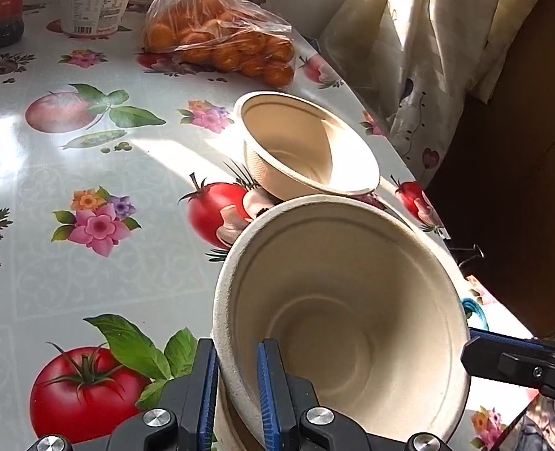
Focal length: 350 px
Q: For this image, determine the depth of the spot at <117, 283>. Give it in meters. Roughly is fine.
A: 0.19
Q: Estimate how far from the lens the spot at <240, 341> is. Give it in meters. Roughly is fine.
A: 0.14
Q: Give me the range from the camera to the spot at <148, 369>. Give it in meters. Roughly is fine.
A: 0.17
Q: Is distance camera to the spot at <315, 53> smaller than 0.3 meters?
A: No
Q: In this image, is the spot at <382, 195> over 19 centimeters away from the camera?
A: Yes
